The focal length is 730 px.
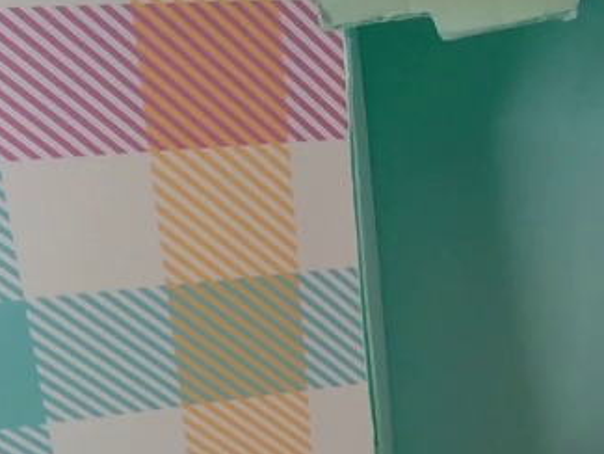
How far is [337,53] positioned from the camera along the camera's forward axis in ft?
1.54

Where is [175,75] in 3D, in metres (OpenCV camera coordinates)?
(-0.076, -0.093, 0.465)

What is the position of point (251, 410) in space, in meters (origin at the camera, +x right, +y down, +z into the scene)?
(-0.035, 0.130, 0.519)

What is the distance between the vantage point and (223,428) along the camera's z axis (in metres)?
0.52

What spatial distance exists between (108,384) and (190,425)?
0.06 m

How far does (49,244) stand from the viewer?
0.48 metres

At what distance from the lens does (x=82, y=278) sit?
486mm

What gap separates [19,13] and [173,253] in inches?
6.57

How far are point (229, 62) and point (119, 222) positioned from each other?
0.12 m

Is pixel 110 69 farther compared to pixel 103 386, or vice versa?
pixel 103 386

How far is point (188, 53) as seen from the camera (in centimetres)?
46.3

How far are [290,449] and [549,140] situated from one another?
459mm

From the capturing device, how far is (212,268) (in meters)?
0.49

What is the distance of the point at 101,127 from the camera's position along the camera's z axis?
467mm

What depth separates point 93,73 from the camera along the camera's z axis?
460 millimetres

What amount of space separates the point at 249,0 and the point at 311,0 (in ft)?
0.12

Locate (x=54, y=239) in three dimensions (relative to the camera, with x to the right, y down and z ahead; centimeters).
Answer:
(-15.4, 0.8, 47.9)

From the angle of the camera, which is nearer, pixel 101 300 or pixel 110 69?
pixel 110 69

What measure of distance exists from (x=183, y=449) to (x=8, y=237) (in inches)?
7.25

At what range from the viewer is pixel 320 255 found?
49.9 cm
